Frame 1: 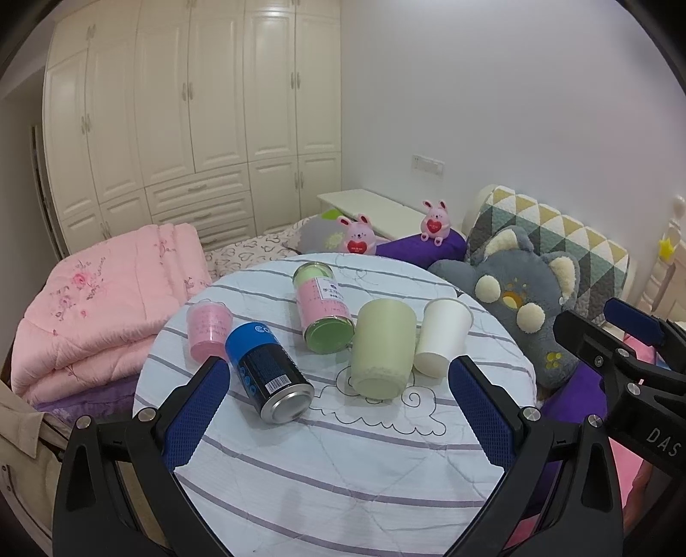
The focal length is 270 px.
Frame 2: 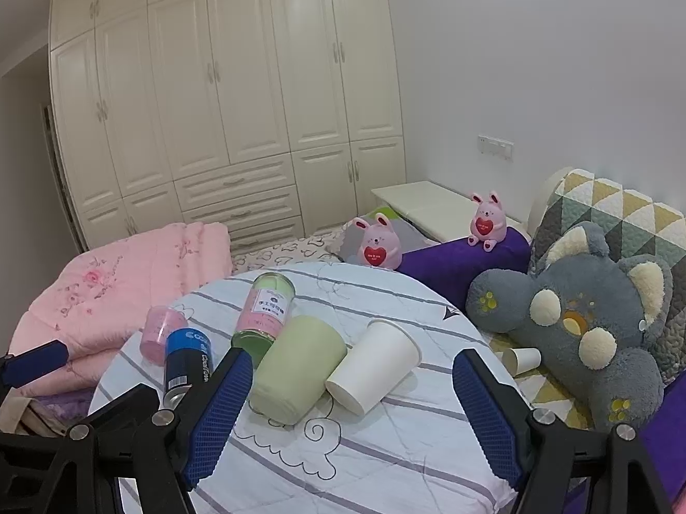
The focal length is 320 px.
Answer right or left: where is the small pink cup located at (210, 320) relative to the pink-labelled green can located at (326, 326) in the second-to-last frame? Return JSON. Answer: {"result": "left"}
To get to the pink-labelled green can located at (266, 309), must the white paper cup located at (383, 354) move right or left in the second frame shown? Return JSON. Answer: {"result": "left"}
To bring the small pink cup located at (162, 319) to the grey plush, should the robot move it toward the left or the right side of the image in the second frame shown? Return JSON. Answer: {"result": "right"}
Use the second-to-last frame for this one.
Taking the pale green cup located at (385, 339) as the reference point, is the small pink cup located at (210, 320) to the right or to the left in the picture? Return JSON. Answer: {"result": "left"}
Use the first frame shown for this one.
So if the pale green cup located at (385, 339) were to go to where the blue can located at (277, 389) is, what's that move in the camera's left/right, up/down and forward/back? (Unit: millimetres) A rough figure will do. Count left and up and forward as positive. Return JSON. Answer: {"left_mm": 108, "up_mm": -38, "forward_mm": -51}
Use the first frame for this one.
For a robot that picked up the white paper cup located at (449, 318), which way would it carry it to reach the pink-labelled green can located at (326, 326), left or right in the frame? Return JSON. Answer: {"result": "left"}
